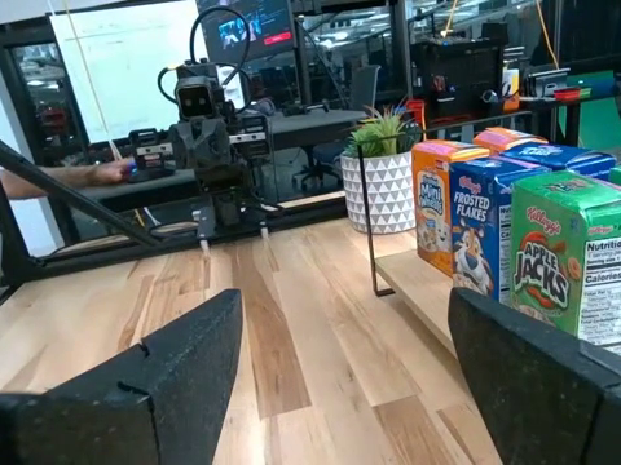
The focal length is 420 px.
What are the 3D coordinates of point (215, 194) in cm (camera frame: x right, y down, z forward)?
(-16.7, -6.7, 73.9)

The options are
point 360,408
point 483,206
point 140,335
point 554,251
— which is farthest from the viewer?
point 140,335

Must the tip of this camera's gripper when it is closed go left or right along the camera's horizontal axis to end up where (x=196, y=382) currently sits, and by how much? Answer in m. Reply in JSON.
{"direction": "left", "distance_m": 0.031}

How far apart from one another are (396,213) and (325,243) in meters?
0.12

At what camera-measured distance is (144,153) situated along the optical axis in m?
0.55

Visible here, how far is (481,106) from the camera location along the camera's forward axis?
2.23 m

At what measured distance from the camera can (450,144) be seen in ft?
1.33

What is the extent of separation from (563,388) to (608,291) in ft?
0.64

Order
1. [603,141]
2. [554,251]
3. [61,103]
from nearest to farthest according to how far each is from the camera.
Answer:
1. [554,251]
2. [61,103]
3. [603,141]

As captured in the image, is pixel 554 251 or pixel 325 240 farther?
pixel 325 240

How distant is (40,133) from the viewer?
3.01m

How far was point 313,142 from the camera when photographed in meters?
1.13

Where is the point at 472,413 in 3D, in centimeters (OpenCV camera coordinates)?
(12.2, 13.6, 31.2)

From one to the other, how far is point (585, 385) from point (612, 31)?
5152 millimetres

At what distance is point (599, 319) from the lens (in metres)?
0.23

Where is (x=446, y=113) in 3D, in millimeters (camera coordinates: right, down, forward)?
(744, -653, 2292)

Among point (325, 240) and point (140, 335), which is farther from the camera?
point (325, 240)

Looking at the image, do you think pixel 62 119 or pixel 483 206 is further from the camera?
pixel 62 119

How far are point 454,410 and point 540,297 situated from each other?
0.386 ft

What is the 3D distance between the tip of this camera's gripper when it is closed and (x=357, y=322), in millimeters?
355

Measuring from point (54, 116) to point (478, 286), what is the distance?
3422 mm

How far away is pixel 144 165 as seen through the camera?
557 mm

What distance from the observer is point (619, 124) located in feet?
12.17

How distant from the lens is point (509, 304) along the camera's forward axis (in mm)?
304

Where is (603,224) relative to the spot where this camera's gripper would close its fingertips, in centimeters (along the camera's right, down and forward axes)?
(13.5, -2.3, 9.8)

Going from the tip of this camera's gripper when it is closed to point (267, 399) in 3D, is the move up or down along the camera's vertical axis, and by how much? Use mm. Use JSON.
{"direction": "down", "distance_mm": 125}

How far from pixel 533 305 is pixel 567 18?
4663 mm
